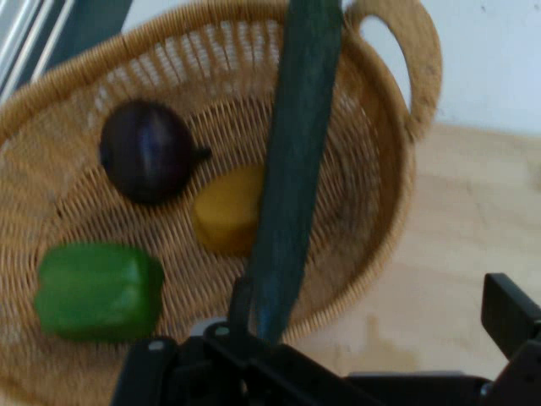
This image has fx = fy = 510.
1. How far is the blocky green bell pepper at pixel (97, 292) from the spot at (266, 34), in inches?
approx 9.2 in
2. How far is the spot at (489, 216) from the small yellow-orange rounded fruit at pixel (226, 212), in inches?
approx 7.8 in
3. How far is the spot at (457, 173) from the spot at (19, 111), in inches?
approx 13.7 in
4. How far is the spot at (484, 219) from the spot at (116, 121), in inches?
approx 11.2 in
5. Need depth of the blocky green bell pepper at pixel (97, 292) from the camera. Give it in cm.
35.3 cm or so.
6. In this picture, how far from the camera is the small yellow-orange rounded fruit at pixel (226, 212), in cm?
The small yellow-orange rounded fruit at pixel (226, 212) sits about 35.9 cm away.
